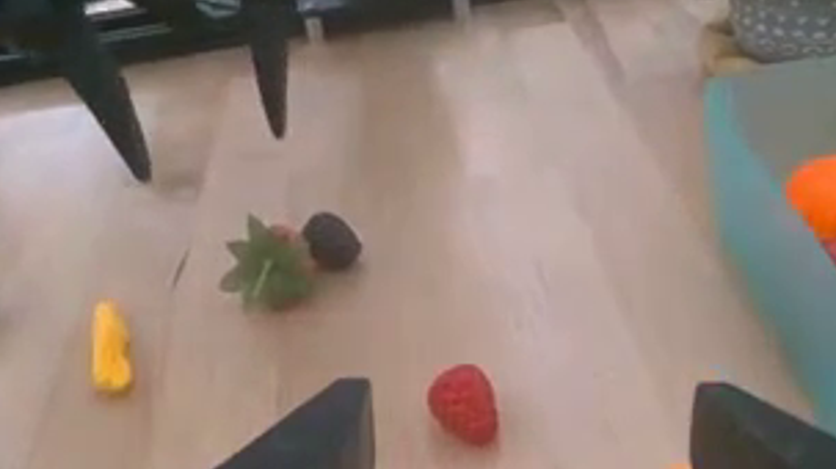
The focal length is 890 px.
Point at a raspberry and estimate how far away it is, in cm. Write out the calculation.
Pixel: (462, 404)
Edge pixels: (462, 365), (462, 442)
Apparent span = 442 - 365 = 77 px
Actual span ~ 2.7 cm
Depth = focal length * actual span / apparent span = 890 * 2.7 / 77 = 31.2 cm
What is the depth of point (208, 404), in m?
0.350
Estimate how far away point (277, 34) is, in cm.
38.6
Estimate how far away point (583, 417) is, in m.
0.320
